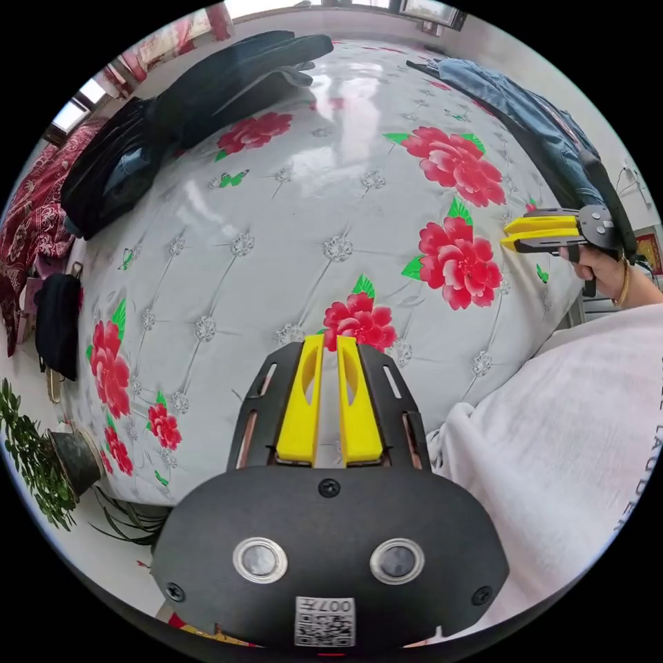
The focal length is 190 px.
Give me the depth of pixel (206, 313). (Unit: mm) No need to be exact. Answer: I'd say 208 mm.
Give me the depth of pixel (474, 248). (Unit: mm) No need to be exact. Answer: I'd say 201 mm.
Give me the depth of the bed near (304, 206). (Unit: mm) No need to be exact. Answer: I'd say 205 mm.
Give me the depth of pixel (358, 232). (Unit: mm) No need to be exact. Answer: I'd say 204 mm.
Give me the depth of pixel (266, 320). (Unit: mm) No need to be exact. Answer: I'd say 206 mm.
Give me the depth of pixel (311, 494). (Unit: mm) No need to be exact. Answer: I'd say 44 mm.
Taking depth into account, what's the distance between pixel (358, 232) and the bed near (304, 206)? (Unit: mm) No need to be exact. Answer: Around 74 mm.
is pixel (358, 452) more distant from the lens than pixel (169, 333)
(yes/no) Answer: No.
